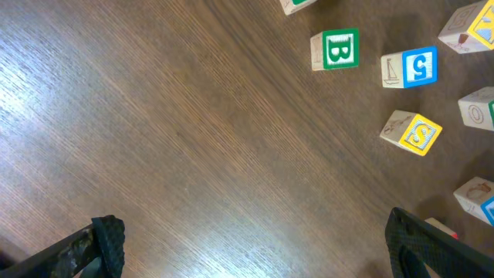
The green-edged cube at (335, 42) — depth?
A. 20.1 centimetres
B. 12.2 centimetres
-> A.
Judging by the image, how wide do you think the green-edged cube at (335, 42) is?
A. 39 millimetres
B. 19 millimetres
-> A.
